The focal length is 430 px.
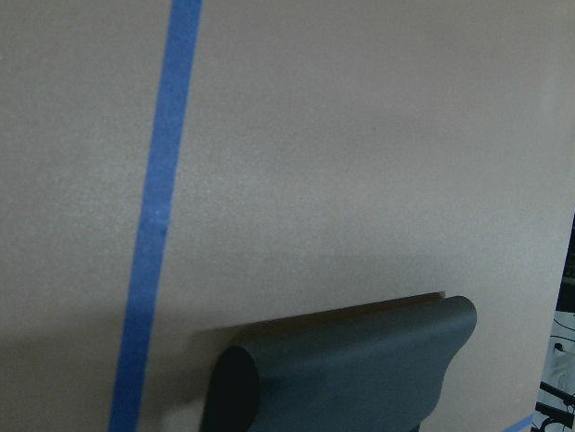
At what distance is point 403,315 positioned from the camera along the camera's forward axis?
224mm

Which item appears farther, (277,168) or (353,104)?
(353,104)

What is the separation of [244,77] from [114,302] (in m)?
0.09

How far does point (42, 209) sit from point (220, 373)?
88 mm

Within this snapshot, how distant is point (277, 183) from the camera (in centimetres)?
17.6

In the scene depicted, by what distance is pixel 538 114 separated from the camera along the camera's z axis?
0.32 metres

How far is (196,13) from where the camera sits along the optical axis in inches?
5.66

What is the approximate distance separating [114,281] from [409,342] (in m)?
0.15

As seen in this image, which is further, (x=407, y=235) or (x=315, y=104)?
(x=407, y=235)

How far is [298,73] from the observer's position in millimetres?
174

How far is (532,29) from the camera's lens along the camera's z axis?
29.3cm

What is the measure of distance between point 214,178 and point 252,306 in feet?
0.19

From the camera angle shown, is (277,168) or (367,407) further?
(367,407)

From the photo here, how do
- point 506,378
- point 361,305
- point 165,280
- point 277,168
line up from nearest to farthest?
1. point 165,280
2. point 277,168
3. point 361,305
4. point 506,378

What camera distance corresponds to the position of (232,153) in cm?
16.1

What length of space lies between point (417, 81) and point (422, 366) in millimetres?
157

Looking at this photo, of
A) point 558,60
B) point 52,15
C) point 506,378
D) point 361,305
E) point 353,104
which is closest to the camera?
point 52,15

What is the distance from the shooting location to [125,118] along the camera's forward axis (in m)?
0.14

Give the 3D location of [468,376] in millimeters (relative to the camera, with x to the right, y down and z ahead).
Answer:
(133, 118, 312)

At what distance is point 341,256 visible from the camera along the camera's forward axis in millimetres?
207

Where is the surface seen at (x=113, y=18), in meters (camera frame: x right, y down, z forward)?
(-0.052, -0.059, 0.128)

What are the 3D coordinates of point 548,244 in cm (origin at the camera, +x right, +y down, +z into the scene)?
(22.9, 2.5, 37.1)

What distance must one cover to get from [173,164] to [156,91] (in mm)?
24
